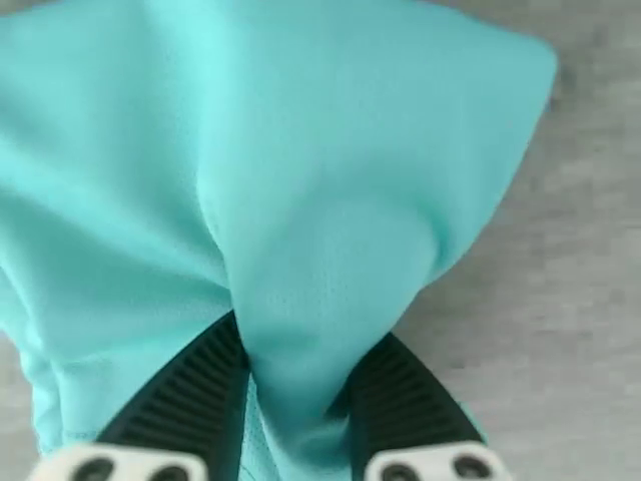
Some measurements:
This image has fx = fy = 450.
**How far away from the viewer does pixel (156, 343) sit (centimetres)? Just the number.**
14.2

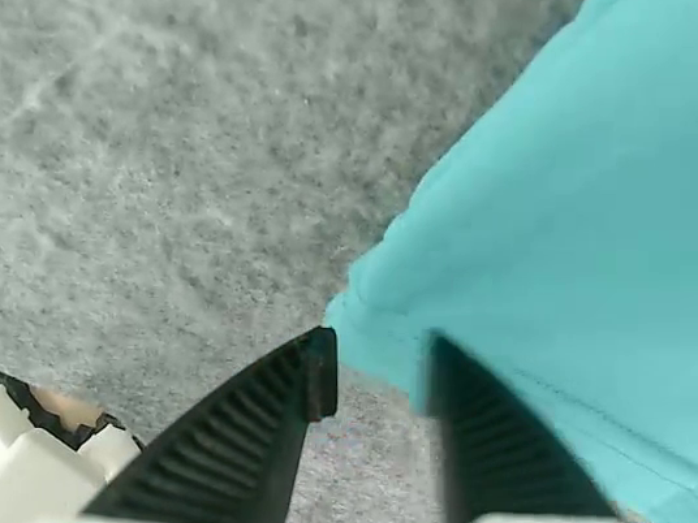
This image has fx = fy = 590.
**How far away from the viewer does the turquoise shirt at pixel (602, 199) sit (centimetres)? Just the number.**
11.8

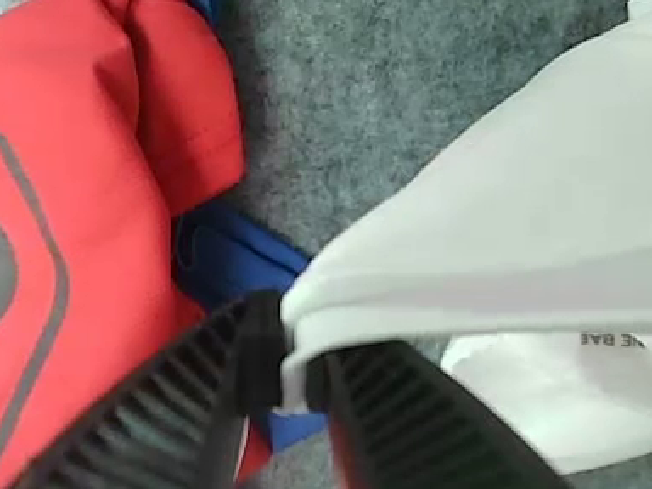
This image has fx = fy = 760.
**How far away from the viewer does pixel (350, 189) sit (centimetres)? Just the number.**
23.1

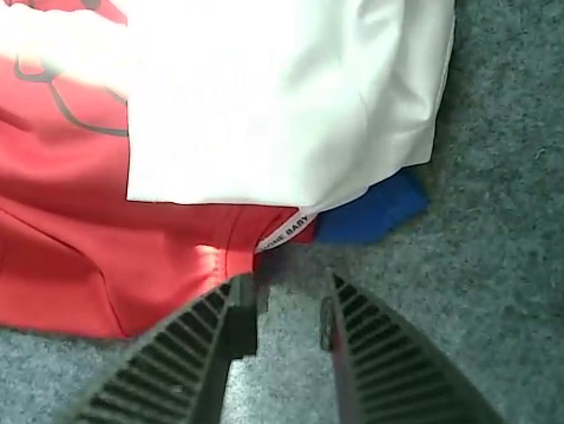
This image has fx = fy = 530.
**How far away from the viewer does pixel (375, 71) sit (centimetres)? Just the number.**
19.0

